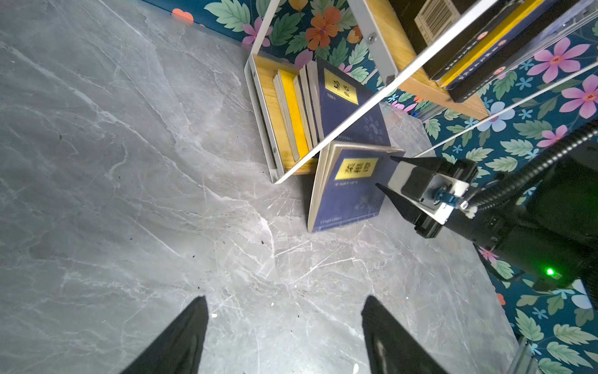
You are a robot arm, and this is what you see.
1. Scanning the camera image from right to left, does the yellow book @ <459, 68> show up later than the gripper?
no
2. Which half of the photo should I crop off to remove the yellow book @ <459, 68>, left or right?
right
